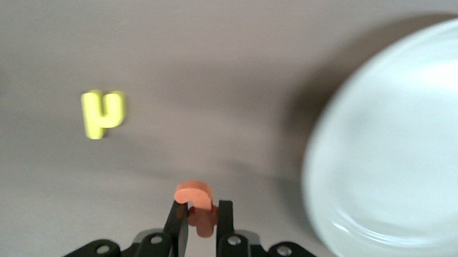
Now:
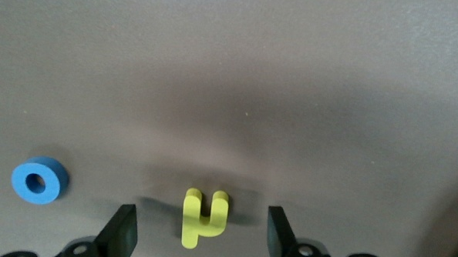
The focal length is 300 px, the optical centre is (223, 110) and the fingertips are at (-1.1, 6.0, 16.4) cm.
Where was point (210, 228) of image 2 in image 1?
[109, 121]
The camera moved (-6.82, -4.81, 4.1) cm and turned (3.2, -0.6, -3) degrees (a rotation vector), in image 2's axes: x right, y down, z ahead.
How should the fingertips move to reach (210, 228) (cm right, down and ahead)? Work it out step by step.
Match in image 1: (109, 121)
Lens distortion: small
Corrected for the turn = (109, 121) rotated by (-3.2, 0.6, 3) degrees = (111, 132)
Shift in x = 111 - 210 = -99 px
Pixels from centre = 111 - 223 = -112 px
Depth = (focal length · move right - pixels from centre · move ahead) / shift = (300 · (-6.82) - (-112) · 4.1) / (-99) = (-2046 - (-459.2)) / (-99) = -1586.8 / (-99) = 16.0 cm
Right of the camera = (x - centre x) · depth / focal length = (210 - 223) · 16.0 / 300 = -0.7 cm
Down from the camera = (y - centre y) · depth / focal length = (228 - 110) · 16.0 / 300 = 6.3 cm
From the fingertips = (right, down, depth) - fingertips = (-0.7, 6.3, 16.0) - (-1.1, 6.0, 16.4) = (0.4, 0.3, -0.4) cm
Would the fingertips close on that exact spot? yes
